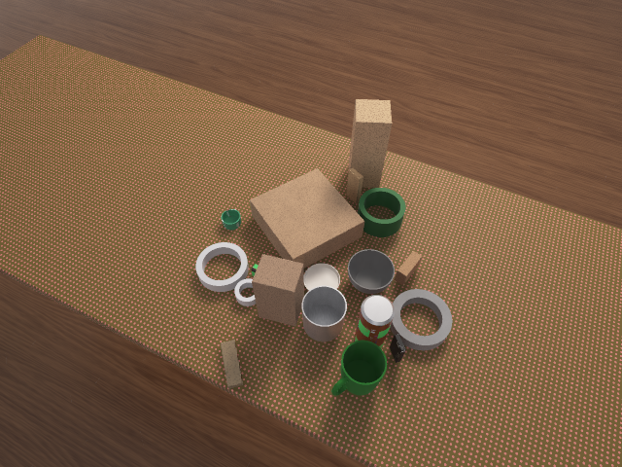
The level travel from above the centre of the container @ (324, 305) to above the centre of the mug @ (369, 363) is 11.8 centimeters.
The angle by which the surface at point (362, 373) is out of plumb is 90°.
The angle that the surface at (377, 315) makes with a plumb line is 90°.
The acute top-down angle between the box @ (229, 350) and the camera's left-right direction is 75°.
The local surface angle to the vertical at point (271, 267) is 90°.
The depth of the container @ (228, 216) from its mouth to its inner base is 1.9 centimeters.
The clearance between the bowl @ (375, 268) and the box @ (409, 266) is 0.8 centimeters.
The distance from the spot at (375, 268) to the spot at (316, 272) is 11.8 centimeters.
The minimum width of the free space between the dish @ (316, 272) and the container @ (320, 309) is 1.3 centimeters.
